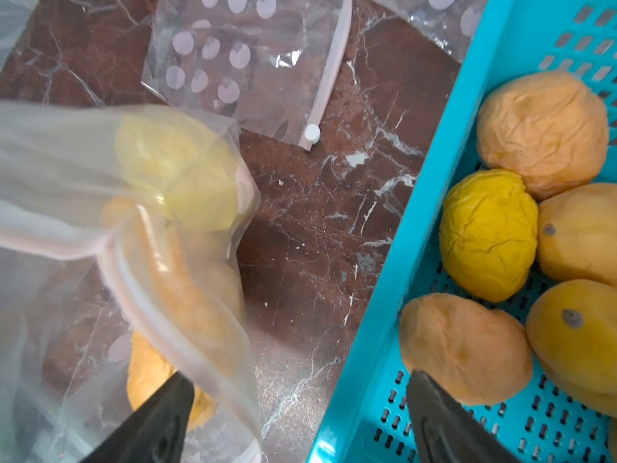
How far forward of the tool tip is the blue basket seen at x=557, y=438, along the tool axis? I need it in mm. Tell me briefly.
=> Close to 45 mm.
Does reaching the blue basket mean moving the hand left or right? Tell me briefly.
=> I'd say right.
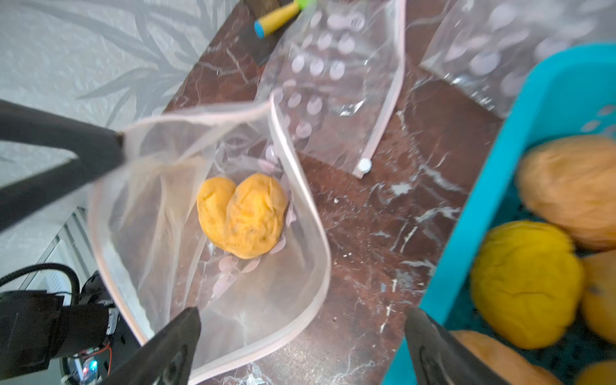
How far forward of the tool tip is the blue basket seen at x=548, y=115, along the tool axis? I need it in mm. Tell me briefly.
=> Close to 113 mm.
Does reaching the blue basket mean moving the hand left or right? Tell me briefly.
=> I'd say right.
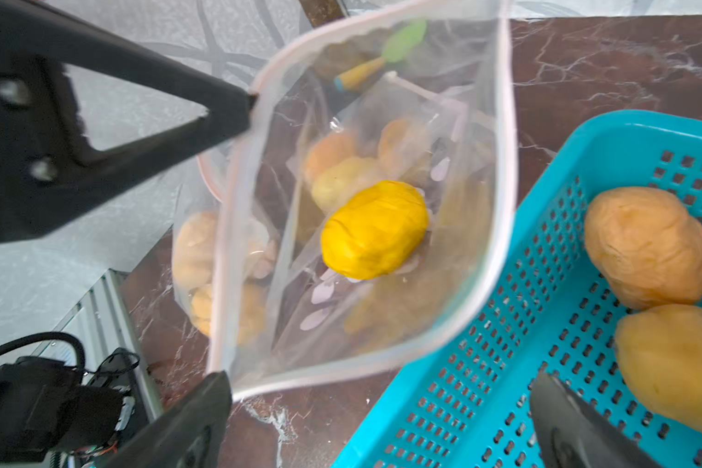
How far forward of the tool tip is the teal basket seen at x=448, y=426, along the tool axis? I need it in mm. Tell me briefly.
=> Close to 71 mm.
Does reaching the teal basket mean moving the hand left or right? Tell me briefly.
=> I'd say right.
